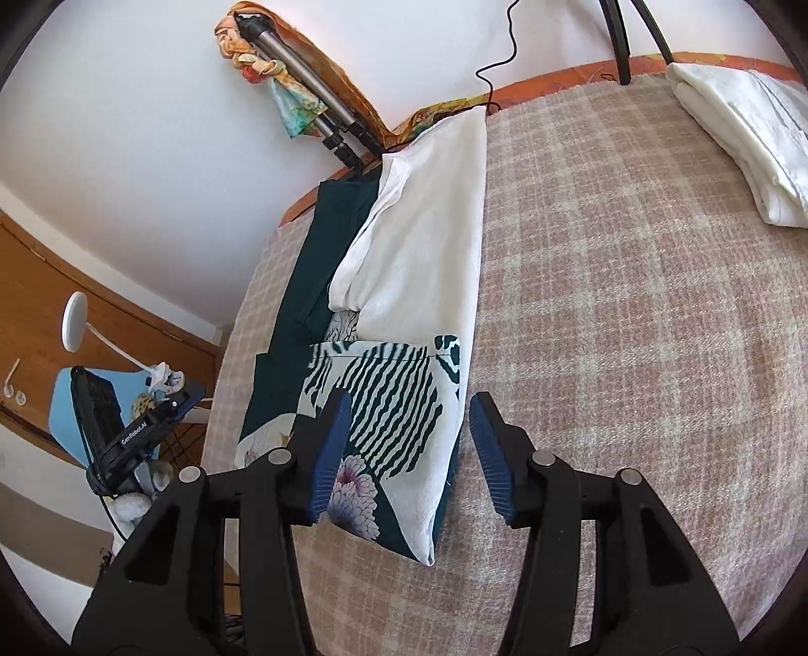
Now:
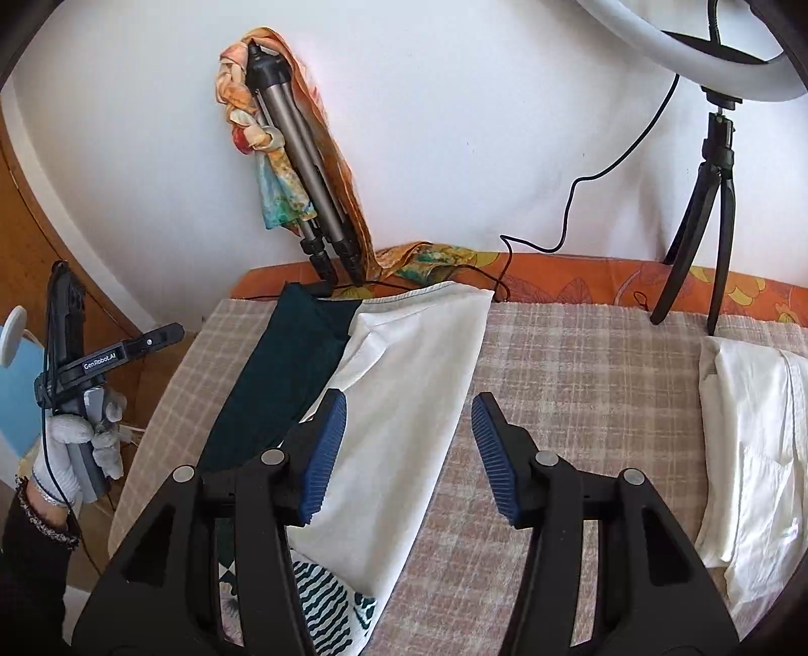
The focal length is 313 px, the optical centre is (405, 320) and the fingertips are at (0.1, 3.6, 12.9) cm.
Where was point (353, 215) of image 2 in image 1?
[358, 102]
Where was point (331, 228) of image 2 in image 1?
[343, 115]
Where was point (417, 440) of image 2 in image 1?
[456, 212]
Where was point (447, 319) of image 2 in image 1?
[454, 134]
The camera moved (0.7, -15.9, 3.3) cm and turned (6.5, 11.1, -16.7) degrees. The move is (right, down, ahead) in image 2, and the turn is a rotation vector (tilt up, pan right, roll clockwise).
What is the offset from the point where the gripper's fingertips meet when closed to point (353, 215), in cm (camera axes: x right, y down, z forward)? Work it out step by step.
In image 1: (358, 102)
Lens distortion: too large to triangulate
Estimated depth: about 33.4 cm
Right of the camera: about -5.8 cm
Down from the camera: about -11.9 cm
Offset = (right, down, depth) - fingertips = (-5.8, -11.9, 33.4) - (0.1, 3.6, 12.9) = (-5.9, -15.5, 20.5) cm
Would the fingertips close on that exact spot? no
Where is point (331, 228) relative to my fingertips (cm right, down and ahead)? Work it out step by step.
In image 1: (343, 115)
Lens distortion: too large to triangulate
Estimated depth: about 33.8 cm
Right of the camera: about -8.4 cm
Down from the camera: about -10.5 cm
Offset = (right, down, depth) - fingertips = (-8.4, -10.5, 33.8) - (0.1, 3.6, 12.9) = (-8.5, -14.1, 20.9) cm
Would the fingertips close on that exact spot? no
